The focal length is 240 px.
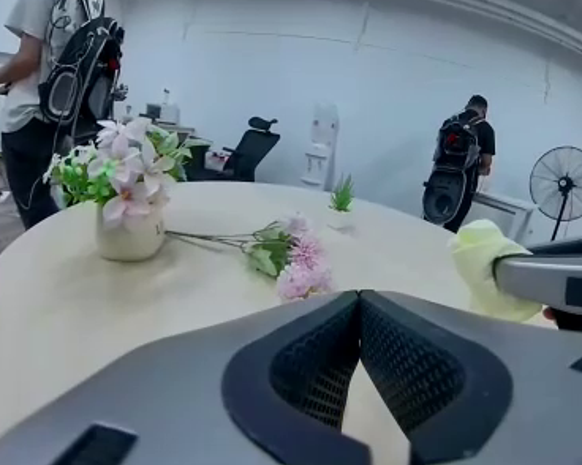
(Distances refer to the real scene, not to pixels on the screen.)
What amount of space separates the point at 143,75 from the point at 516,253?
194.87 inches

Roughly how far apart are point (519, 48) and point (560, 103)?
3.191 ft

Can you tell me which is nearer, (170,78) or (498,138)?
(498,138)

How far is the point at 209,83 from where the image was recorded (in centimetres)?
306.2

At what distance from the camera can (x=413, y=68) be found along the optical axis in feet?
7.064

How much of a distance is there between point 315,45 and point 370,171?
1.798 metres

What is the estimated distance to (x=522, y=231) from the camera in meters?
1.647

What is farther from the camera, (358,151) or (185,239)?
(358,151)

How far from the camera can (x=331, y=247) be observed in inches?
19.68

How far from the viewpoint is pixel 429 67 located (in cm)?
208.1

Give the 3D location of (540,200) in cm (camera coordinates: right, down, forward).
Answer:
(258.5, -19.8, 167.6)

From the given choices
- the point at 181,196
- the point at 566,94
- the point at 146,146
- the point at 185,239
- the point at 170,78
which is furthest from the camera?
the point at 170,78

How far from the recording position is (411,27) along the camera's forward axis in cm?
198.2

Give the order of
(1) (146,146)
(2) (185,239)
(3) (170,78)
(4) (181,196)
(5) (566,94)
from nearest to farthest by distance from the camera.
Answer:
1. (1) (146,146)
2. (2) (185,239)
3. (4) (181,196)
4. (5) (566,94)
5. (3) (170,78)

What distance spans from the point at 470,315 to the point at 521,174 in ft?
11.363

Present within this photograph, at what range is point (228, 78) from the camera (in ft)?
9.687

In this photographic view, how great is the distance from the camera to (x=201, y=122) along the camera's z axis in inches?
128.69

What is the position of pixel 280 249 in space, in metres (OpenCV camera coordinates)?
(-0.015, 0.025, 0.370)

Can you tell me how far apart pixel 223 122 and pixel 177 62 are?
136.7 cm

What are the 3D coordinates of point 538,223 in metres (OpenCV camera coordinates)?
(3.131, 0.075, 2.103)

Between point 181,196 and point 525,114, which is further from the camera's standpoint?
point 525,114

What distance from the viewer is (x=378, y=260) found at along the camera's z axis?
461mm

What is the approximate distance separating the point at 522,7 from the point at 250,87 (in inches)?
139.38
